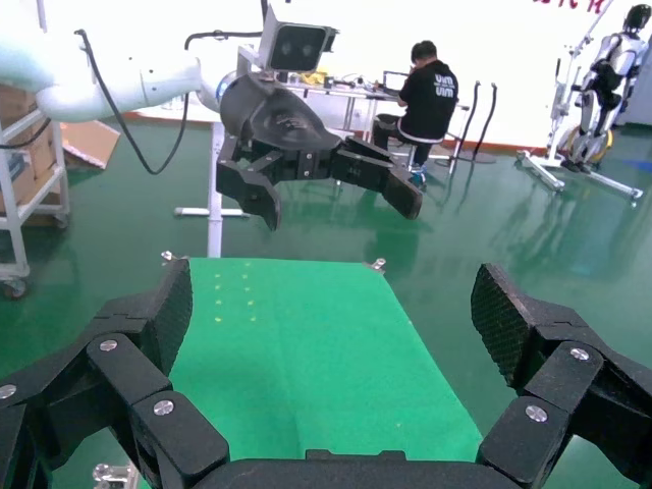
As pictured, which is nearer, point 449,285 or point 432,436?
point 432,436

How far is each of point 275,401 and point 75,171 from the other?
2969 millimetres

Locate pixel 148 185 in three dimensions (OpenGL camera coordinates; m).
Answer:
(-1.215, 0.399, -2.985)

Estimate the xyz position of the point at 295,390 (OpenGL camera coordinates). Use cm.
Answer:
(-6.0, -28.8, -86.9)

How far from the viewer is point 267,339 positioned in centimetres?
99.2

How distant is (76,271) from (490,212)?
281.0 cm

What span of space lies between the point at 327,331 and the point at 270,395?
23.1 cm

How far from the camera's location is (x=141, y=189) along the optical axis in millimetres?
2930

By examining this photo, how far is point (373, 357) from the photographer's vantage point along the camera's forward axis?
3.192ft

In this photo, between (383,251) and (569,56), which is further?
(569,56)

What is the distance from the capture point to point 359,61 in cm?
421.1

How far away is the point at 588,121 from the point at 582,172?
22.06 inches

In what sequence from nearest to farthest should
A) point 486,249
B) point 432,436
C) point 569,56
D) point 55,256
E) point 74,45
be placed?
point 74,45, point 432,436, point 55,256, point 486,249, point 569,56

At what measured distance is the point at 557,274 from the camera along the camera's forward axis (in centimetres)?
268.3

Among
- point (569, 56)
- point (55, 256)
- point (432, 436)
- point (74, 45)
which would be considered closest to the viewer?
point (74, 45)

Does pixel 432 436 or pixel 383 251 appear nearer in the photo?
pixel 432 436

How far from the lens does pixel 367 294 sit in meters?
1.182

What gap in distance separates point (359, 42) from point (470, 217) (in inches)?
79.04

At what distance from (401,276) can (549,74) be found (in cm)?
317.5

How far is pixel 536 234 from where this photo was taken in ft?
10.330

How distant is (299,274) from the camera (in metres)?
1.244

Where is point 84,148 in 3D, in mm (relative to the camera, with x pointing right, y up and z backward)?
(-1754, 697, -3140)

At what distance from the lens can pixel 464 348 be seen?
1998 millimetres
